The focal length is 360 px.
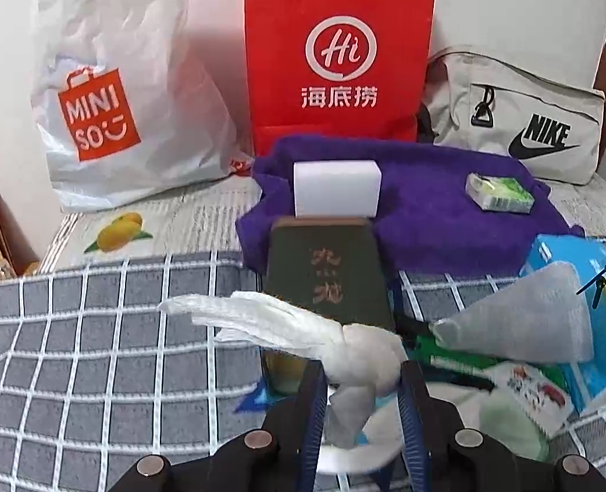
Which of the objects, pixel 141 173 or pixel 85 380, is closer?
pixel 85 380

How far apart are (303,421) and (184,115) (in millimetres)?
359

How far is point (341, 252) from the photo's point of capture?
0.805 ft

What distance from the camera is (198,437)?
20.6cm

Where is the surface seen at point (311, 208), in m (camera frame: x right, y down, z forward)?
(0.008, -0.036, 0.341)

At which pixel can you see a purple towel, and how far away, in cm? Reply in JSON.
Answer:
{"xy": [426, 202], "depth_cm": 39.3}

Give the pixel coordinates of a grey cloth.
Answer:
(530, 320)

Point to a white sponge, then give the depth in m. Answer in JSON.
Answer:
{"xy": [336, 190], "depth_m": 0.331}

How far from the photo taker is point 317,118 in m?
0.447

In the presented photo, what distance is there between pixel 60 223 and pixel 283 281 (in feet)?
1.237

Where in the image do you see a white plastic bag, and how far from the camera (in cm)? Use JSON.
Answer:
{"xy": [310, 335], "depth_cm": 12.7}

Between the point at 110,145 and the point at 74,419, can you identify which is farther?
the point at 110,145

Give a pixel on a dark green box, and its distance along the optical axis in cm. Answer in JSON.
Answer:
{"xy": [329, 277], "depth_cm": 22.8}

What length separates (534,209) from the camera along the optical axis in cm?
37.2

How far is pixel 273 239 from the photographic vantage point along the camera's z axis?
26.0cm

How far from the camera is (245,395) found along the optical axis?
0.226m

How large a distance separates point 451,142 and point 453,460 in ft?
1.607

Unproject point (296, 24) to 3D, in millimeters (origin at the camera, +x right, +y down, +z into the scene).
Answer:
(-18, -262, 364)

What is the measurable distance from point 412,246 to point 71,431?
31.7 centimetres

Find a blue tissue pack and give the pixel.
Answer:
[571, 260]

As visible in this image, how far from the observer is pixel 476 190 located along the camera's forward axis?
15.14 inches

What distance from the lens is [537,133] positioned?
0.425 metres
